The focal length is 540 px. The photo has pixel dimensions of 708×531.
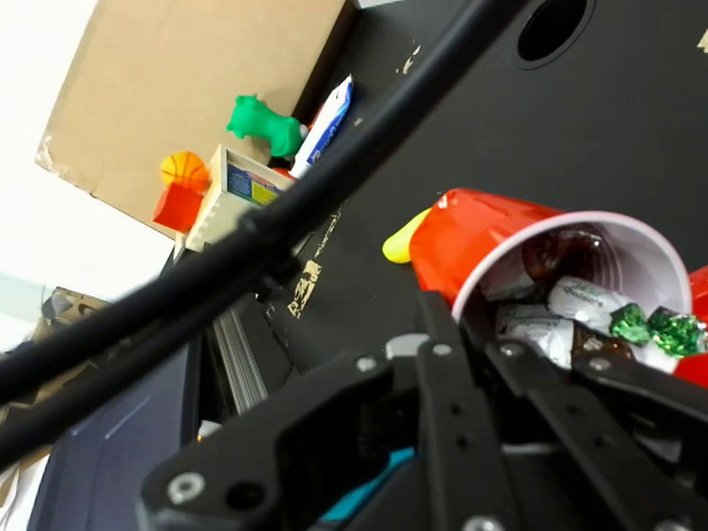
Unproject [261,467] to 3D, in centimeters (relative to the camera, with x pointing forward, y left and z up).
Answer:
(9.0, 1.5, -3.4)

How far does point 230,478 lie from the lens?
0.087 m

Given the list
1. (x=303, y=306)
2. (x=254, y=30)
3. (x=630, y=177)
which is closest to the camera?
(x=630, y=177)

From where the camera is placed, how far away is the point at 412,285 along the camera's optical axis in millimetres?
520

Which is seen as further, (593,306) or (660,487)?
(593,306)

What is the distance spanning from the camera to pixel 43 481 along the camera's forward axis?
74.2cm

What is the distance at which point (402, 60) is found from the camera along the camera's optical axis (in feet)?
2.321

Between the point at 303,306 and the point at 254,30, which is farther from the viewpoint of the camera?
the point at 254,30

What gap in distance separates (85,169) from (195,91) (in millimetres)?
260

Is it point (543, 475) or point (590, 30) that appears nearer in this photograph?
point (543, 475)

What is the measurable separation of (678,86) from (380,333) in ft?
1.035

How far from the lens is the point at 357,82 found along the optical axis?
0.807 metres

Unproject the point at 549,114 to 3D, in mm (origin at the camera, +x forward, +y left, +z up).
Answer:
(449, -161, 124)

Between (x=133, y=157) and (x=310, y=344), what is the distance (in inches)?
22.32

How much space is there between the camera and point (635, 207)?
356 millimetres

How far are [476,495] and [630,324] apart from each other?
0.112 m

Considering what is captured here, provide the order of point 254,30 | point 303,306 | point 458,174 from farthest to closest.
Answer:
point 254,30 > point 303,306 > point 458,174

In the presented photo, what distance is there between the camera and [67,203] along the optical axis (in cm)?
162.5

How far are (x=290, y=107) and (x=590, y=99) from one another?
1.993 feet

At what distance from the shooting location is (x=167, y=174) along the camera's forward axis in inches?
30.13

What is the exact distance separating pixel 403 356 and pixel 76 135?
1.007 m

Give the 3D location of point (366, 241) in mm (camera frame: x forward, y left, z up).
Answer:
(620, -14, 27)

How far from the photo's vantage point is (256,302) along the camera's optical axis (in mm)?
824
